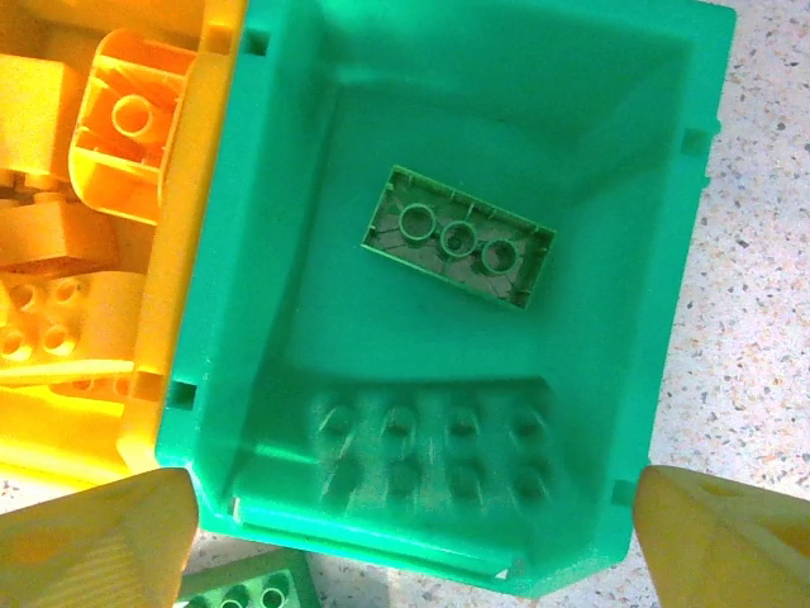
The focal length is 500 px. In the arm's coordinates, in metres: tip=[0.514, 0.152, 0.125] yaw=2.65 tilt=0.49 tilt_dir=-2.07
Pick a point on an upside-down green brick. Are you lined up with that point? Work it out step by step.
Upside-down green brick: at (460, 237)
Going straight down, the gripper lands at: (411, 409)
Error right in the picture: about 0.018 m
Error up in the picture: about 0.063 m
Picture right, in the arm's axes = (cos(yaw), sin(yaw)) = (cos(2.65), sin(2.65)) = (-0.882, 0.472)
Picture up, in the arm's axes = (-sin(yaw), cos(yaw)) = (-0.472, -0.882)
Move = error right * picture right + error up * picture up = 0.018 * (-0.882, 0.472) + 0.063 * (-0.472, -0.882) = (-0.046, -0.047) m
Target = tip + move = (0.514, 0.152) + (-0.046, -0.047) = (0.468, 0.105) m
Length of the move = sqrt((-0.046)^2 + (-0.047)^2) = 0.066 m
Lined up (within 0.02 m)? 0.066 >= 0.02, so no
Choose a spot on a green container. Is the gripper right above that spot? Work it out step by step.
Green container: at (291, 152)
Going straight down, the gripper lands at: (411, 409)
Error right in the picture: about -0.036 m
Error up in the picture: about 0.084 m
Picture right, in the arm's axes = (cos(yaw), sin(yaw)) = (cos(2.65), sin(2.65)) = (-0.882, 0.472)
Picture up, in the arm's axes = (-sin(yaw), cos(yaw)) = (-0.472, -0.882)
Move = error right * picture right + error up * picture up = -0.036 * (-0.882, 0.472) + 0.084 * (-0.472, -0.882) = (-0.008, -0.091) m
Target = tip + move = (0.514, 0.152) + (-0.008, -0.091) = (0.506, 0.061) m
Length of the move = sqrt((-0.008)^2 + (-0.091)^2) = 0.091 m
Lined up (within 0.02 m)? 0.091 >= 0.02, so no
